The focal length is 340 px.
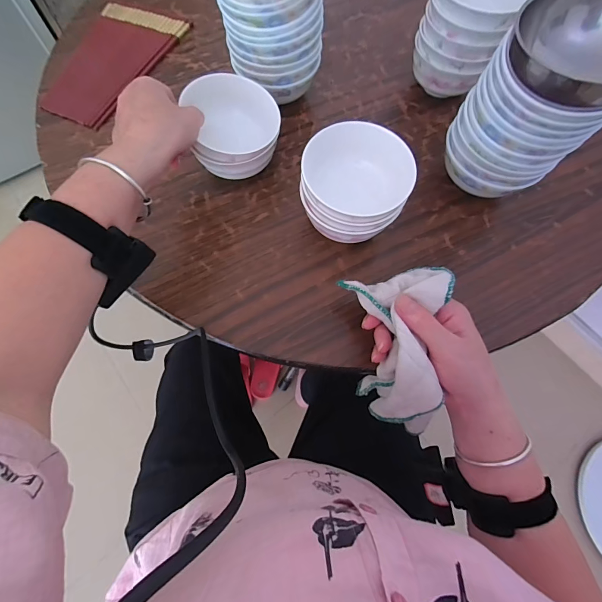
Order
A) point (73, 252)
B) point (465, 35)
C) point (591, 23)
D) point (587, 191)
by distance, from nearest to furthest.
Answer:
point (73, 252), point (591, 23), point (465, 35), point (587, 191)

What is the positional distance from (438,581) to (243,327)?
0.242 m

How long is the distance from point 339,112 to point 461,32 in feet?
0.526

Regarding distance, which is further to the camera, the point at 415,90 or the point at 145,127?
the point at 415,90

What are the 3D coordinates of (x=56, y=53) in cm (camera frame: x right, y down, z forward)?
(-37.1, -37.6, 48.1)

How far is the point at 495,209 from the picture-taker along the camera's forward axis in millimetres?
415

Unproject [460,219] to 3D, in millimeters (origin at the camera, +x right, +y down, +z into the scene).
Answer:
(191, -100, 405)

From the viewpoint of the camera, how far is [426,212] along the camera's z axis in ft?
1.342

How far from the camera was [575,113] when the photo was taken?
0.261 meters

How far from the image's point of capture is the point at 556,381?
3.864 feet

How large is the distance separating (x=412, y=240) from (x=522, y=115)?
0.153 metres

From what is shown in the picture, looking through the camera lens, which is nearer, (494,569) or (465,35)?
(494,569)

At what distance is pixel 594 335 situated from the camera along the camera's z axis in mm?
1030

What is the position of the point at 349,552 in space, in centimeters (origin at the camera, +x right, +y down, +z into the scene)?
(2.7, 14.2, 20.3)

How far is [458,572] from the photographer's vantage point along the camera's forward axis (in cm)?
20.4

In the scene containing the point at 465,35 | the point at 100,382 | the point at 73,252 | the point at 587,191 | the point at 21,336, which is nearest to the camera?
the point at 21,336

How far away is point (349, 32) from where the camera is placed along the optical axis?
510 mm

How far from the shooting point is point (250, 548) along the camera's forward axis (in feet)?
0.705

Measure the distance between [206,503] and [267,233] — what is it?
1.000ft

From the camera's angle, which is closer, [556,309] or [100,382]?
[556,309]

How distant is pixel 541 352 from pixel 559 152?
1.097 m

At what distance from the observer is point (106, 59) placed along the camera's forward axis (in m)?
0.473

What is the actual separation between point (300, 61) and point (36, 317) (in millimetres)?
370
